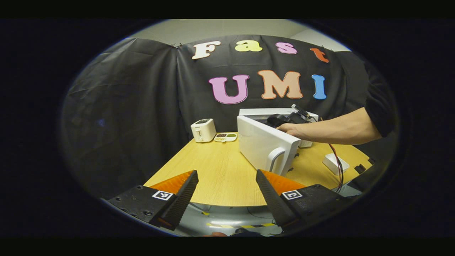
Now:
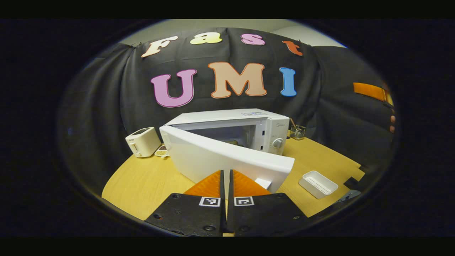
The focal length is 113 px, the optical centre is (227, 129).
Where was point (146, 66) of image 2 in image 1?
[200, 67]
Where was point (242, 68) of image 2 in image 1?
[284, 76]
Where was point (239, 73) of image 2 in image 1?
[282, 79]
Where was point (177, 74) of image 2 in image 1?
[233, 77]
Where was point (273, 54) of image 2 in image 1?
[305, 63]
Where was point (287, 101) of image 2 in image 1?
[319, 103]
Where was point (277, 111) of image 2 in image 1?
[311, 111]
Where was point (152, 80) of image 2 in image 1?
[210, 81]
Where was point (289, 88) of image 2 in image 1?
[320, 92]
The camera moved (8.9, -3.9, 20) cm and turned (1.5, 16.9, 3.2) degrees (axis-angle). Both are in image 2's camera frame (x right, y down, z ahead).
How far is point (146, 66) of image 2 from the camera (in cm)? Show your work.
In image 1: (200, 67)
Lens distortion: too large to triangulate
Estimated depth ~ 50.7 cm
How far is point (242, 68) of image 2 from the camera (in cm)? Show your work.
In image 1: (284, 76)
Lens distortion: too large to triangulate
Estimated depth ~ 62.0 cm
